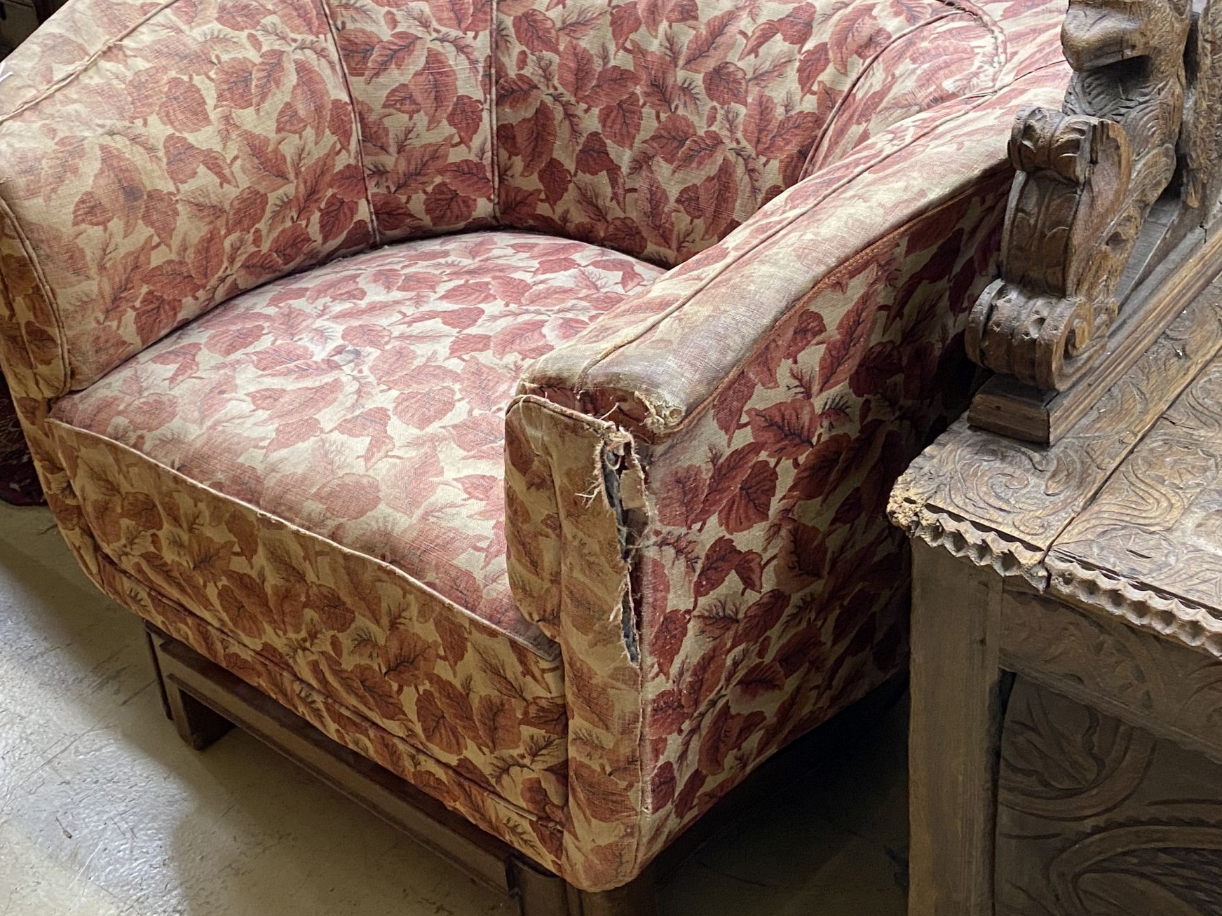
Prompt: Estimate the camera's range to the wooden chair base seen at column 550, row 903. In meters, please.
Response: 1.729 meters

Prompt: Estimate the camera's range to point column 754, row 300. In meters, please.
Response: 1.421 meters

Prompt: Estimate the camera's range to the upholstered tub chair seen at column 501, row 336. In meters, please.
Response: 1.889 meters

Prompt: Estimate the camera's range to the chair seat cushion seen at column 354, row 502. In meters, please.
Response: 1.684 meters

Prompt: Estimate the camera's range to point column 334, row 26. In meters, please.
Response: 2.067 meters

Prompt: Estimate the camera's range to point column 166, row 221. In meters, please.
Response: 1.905 meters

